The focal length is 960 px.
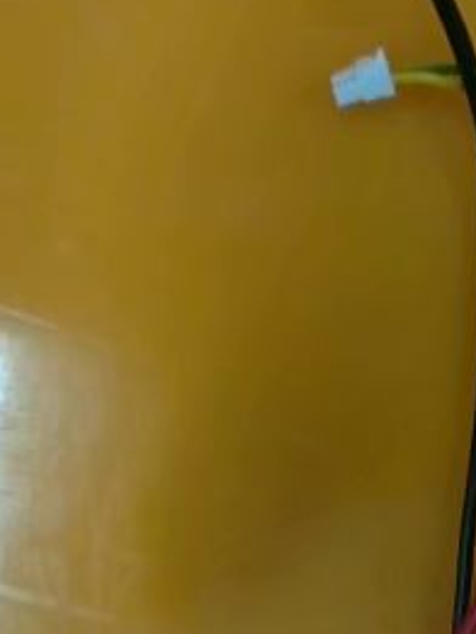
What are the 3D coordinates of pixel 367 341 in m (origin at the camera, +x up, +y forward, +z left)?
(-0.003, 0.107, -0.015)

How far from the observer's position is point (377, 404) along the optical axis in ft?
0.36

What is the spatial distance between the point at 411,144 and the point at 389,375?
0.03m

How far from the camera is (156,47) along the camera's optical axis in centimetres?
9.7

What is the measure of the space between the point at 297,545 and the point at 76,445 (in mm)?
29

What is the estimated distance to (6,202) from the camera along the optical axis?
10.4 centimetres

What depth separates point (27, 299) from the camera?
4.25 inches

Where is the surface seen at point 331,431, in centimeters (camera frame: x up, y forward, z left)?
(-1.3, 11.1, -1.1)

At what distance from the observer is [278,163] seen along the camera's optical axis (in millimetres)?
100

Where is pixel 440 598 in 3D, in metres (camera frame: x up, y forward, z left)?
(-0.035, 0.118, -0.025)

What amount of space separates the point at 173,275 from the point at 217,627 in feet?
0.15

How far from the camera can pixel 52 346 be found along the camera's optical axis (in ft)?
0.36

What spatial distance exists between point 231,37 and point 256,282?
0.03 meters

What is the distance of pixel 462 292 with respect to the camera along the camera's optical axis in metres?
0.10

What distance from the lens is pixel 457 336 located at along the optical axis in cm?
10.5

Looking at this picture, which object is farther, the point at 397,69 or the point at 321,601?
the point at 321,601

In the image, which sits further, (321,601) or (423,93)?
(321,601)

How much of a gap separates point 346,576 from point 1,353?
0.162ft

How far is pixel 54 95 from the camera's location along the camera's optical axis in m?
0.10
